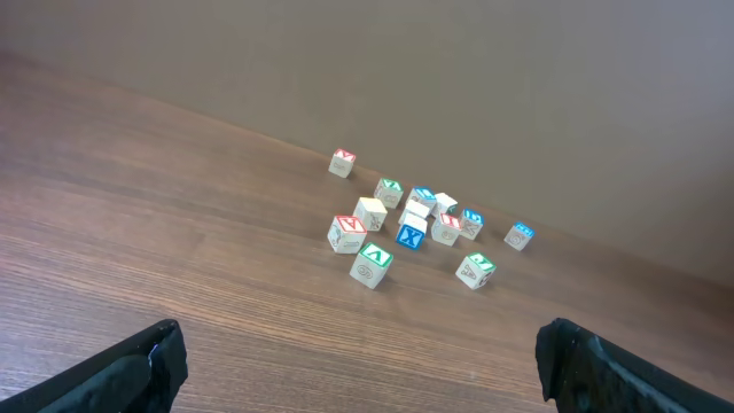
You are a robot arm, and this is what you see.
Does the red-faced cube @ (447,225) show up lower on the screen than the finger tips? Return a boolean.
false
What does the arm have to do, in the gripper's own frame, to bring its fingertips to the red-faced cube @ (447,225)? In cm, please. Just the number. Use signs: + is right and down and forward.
(10.7, 16.9, 36.8)
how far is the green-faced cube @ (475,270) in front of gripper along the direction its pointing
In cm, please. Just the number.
29.4
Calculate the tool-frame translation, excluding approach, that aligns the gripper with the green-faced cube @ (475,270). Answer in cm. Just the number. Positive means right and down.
(12.8, 18.9)
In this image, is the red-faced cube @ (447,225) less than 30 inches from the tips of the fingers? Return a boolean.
true
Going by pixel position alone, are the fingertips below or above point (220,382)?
above
